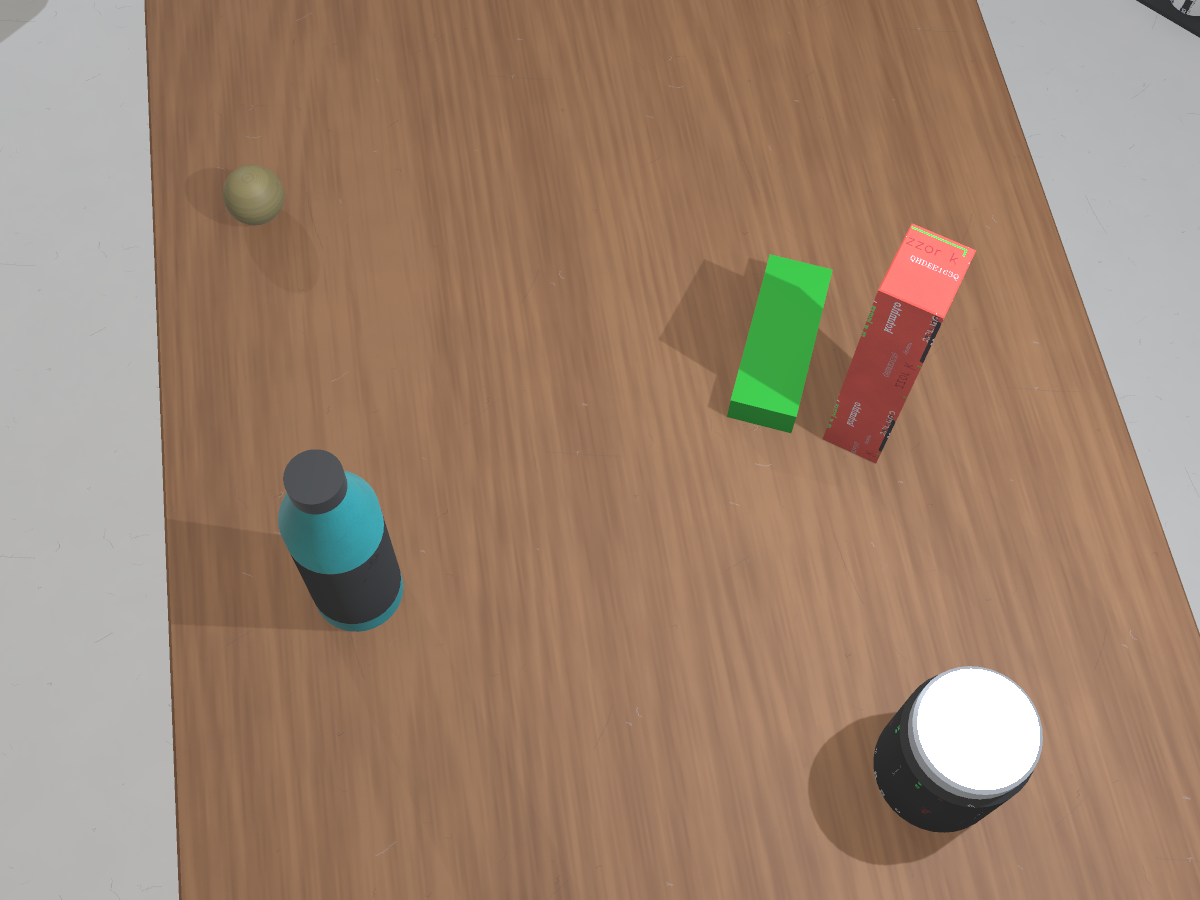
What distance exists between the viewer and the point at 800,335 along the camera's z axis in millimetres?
915

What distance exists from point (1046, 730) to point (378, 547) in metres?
0.400

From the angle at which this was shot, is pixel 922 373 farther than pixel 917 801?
Yes

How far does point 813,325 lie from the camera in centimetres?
91.8

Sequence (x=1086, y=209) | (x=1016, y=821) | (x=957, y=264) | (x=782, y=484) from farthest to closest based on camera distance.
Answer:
1. (x=1086, y=209)
2. (x=782, y=484)
3. (x=1016, y=821)
4. (x=957, y=264)

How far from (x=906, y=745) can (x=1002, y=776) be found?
0.166ft

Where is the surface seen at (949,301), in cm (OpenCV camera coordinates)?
(18.1, -7.7, 74.2)

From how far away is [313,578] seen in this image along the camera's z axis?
773 mm

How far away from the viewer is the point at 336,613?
82.2 cm

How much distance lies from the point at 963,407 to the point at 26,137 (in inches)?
53.61

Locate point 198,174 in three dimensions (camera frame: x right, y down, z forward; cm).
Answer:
(-27.7, -19.0, 98.7)

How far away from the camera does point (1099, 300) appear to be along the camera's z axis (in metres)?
1.742

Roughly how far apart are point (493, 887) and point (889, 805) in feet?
0.743

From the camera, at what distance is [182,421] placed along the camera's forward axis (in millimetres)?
907

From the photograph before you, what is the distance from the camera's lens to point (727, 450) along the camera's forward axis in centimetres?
90.6

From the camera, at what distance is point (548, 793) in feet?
2.668
